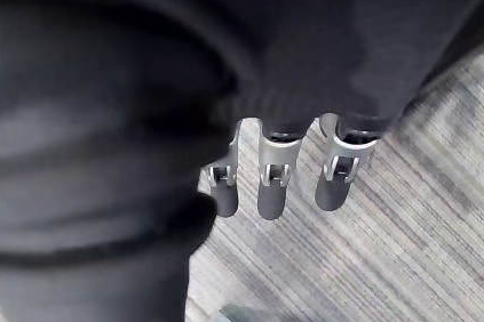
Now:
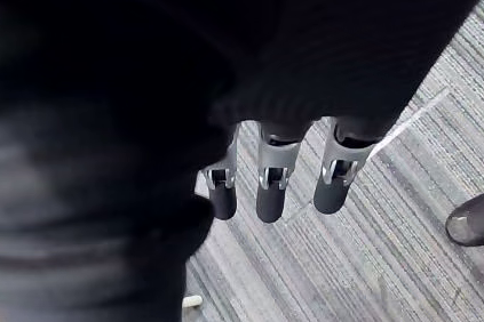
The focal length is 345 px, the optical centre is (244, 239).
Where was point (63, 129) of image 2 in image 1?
on the gripper
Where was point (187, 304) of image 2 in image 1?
hidden
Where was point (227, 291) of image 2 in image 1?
hidden
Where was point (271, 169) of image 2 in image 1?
on the gripper
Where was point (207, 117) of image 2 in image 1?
on the gripper
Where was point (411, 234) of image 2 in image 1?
hidden
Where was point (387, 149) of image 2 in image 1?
out of view
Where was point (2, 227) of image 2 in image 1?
on the gripper
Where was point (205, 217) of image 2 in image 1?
on the gripper
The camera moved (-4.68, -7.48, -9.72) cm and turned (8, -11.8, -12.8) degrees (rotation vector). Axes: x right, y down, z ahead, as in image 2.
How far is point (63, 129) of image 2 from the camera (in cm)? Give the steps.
In image 1: it moves with the camera, so can't triangulate
Estimated depth ≈ 3.9 cm
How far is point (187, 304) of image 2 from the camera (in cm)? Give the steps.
In image 1: hidden, so can't triangulate
Estimated depth ≈ 77.7 cm
